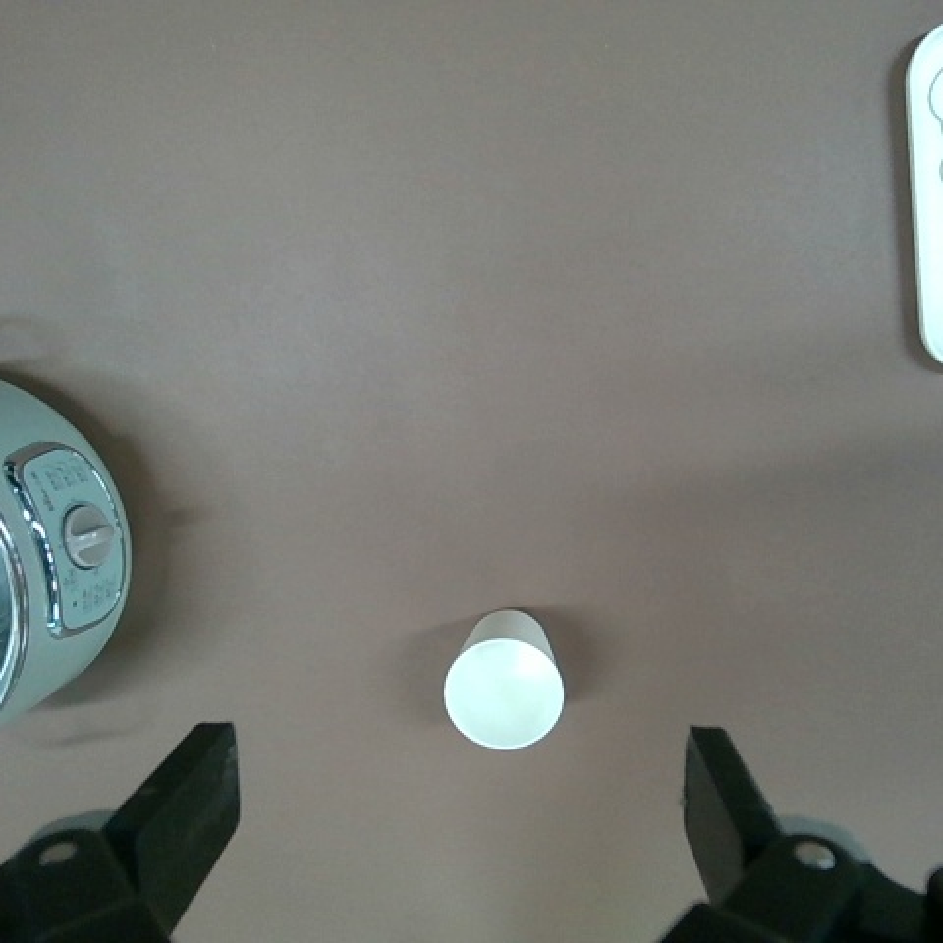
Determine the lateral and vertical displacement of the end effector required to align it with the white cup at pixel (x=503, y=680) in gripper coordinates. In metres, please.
right 0.007 metres and down 0.091 metres
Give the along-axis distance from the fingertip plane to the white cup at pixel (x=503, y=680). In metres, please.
0.308 metres
